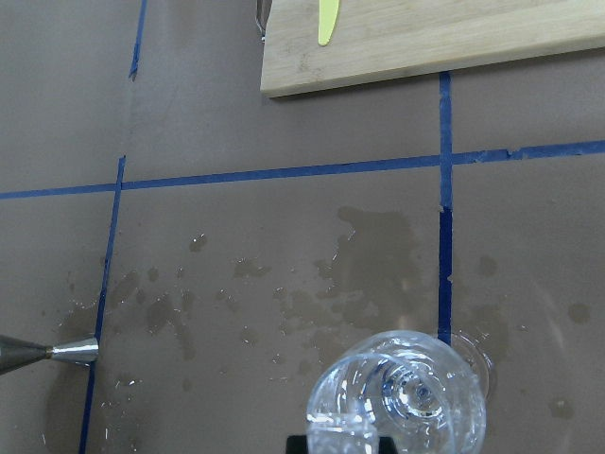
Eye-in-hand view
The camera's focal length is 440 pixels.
Comparing point (481, 383) and point (123, 246), the smaller distance from the camera belongs to point (481, 383).
Relative to the camera, point (453, 87) sits at a depth of 39.0 cm.
Seen from the camera, point (590, 192) lies at a depth of 32.9 cm.
Judging by eye, point (499, 146) is 36.4 cm from the camera.
Out of point (8, 410) and point (303, 425), closest to the camera is point (303, 425).
